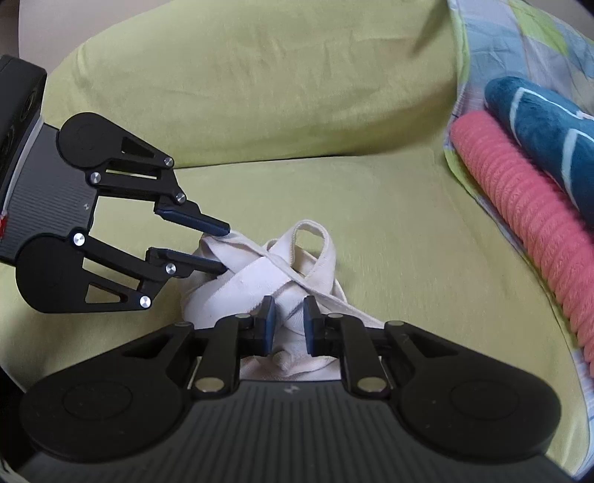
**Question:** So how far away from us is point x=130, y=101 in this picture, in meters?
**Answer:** 0.549 meters.

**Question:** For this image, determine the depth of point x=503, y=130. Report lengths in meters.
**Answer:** 0.322 meters.

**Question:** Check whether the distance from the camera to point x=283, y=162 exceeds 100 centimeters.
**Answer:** No.

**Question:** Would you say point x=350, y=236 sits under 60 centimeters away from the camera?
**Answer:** Yes.

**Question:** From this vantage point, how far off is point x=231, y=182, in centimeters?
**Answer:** 47.1 centimeters.

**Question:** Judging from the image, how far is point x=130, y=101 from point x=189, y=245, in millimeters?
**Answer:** 508 millimeters.

